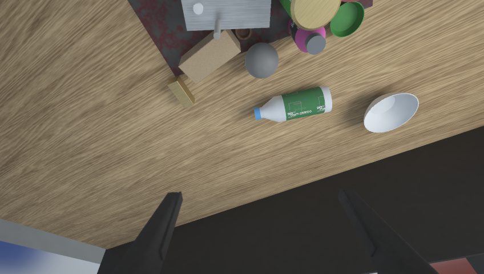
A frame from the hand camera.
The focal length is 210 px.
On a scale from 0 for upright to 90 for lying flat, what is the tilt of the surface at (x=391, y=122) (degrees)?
34 deg
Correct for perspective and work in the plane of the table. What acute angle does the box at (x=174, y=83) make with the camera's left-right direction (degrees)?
68 deg
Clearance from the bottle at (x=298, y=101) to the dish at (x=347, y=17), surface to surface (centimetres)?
10.4 cm
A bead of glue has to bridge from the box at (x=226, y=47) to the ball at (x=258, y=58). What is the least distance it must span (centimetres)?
1.4 cm
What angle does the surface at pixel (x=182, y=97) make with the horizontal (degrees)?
0 deg
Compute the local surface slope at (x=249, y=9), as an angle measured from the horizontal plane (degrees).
0 deg
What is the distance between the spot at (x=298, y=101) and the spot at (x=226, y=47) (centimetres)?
19.6 cm
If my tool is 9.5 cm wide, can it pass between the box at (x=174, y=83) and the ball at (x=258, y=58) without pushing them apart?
Yep
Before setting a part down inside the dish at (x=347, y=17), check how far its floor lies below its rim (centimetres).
1.5 cm
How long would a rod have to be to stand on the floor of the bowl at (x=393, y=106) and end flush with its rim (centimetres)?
4.0 cm
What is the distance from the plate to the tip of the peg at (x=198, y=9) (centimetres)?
0.7 cm
